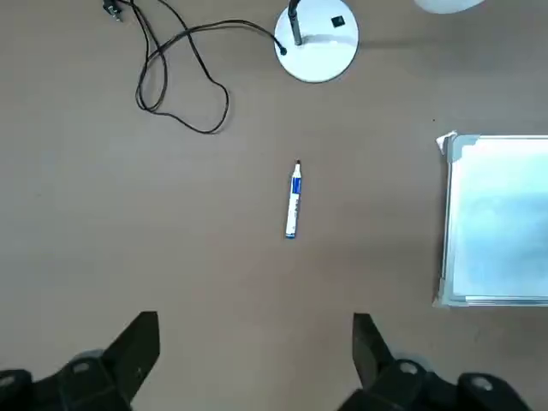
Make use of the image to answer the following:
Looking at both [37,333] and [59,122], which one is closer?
[59,122]

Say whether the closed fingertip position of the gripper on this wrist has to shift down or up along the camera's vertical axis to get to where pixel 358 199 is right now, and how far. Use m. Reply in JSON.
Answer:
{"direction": "up", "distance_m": 0.070}

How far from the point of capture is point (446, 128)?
0.564 m

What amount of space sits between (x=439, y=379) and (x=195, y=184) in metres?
0.540

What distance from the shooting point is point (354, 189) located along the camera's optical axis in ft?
1.910

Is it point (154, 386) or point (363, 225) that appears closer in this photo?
point (363, 225)

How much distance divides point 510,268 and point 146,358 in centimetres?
64.5

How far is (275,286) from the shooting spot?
60.6 centimetres

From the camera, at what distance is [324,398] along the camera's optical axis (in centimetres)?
62.2

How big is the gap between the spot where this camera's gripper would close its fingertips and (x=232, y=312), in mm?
485

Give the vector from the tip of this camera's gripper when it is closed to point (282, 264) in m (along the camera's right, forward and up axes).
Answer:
(0.022, 0.445, -0.047)

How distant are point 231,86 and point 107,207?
0.315 metres

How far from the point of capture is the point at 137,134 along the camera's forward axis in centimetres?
59.2

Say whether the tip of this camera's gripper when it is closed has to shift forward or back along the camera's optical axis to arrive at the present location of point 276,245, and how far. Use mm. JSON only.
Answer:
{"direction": "forward", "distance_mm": 443}

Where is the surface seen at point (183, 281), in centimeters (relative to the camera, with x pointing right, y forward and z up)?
(-17.0, 61.3, -13.1)

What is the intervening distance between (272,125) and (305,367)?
448 millimetres

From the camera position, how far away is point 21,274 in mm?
628

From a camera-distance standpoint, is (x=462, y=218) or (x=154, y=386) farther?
(x=154, y=386)

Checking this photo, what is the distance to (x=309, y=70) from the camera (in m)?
0.558

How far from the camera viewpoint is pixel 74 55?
58.3 cm

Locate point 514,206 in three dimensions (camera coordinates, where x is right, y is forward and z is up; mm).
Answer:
(410, 565, 6)

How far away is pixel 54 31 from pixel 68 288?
468mm

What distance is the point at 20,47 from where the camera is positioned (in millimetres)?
586

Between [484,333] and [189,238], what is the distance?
561 millimetres

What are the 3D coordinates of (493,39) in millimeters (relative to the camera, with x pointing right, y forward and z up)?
(362, 546, 283)
